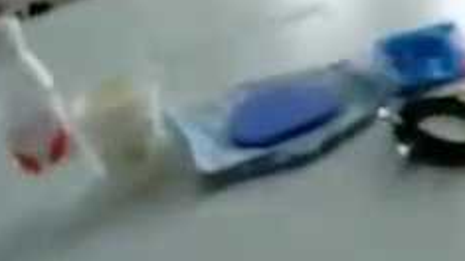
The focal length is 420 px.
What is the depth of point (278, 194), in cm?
33.7
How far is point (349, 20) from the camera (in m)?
0.63
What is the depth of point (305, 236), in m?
0.30
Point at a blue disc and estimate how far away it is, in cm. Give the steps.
Position in the image: (279, 113)
Edges: (229, 128), (336, 93)
Span in the image = √((336 - 229)² + (128 - 93)²) = 113 px
Physical span ≈ 11.6 cm
Depth = focal length · physical span / span in the image = 420 · 11.6 / 113 = 43.1 cm
